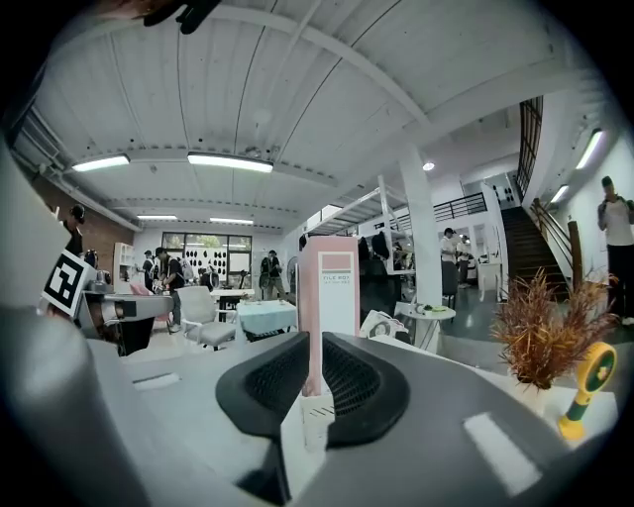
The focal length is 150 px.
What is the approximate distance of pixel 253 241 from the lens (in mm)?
4846

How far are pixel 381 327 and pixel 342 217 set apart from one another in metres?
1.596

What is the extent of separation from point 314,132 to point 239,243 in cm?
418.8

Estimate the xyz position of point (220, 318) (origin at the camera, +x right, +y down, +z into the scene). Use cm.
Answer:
(-140.3, 89.5, 186.5)

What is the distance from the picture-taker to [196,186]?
249.0cm

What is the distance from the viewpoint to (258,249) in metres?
4.918

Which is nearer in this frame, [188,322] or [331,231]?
[188,322]

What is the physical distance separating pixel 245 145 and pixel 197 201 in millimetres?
2424

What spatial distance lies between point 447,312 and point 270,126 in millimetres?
2769

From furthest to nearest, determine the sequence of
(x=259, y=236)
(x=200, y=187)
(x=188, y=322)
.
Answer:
(x=259, y=236) > (x=200, y=187) > (x=188, y=322)

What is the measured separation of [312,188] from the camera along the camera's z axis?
3144 mm

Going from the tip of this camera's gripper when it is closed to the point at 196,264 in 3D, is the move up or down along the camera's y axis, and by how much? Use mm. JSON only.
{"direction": "down", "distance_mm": 226}

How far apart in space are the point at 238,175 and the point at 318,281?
3142 millimetres

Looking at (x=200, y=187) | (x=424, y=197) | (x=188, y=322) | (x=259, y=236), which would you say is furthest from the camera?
(x=259, y=236)

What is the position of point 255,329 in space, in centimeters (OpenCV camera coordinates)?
(-59.5, 69.6, 129.6)

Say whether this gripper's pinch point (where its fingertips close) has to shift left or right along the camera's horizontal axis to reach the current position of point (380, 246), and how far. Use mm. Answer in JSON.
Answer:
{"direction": "right", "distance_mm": 590}

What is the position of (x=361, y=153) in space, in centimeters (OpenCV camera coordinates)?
(70.4, -165.2, 207.8)

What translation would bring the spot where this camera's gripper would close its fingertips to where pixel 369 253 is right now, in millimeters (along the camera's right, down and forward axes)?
(526, -80, 1347)

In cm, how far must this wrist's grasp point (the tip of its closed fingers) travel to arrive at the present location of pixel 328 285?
6.4

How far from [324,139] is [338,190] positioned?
1.143 m

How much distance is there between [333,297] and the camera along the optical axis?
0.537 feet

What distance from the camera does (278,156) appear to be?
2103mm

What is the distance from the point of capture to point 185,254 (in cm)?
417.5

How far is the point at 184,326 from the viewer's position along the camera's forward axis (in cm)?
115.1

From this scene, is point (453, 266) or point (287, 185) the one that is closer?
point (453, 266)

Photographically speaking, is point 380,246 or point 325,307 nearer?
point 325,307

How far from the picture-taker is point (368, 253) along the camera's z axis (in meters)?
1.456
